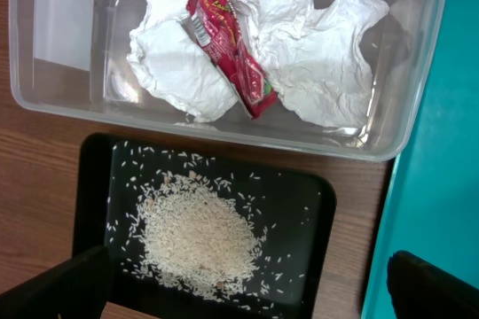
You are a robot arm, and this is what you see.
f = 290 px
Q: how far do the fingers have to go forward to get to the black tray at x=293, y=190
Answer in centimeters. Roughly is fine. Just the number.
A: 19
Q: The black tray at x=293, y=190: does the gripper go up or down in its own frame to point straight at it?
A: down
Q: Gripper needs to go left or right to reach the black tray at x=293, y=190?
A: right
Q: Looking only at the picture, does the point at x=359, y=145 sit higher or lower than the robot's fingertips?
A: higher
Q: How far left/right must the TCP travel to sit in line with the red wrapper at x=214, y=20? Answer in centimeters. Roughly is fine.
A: 3 left
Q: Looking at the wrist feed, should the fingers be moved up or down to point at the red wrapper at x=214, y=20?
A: up
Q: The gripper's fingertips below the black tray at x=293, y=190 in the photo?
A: yes
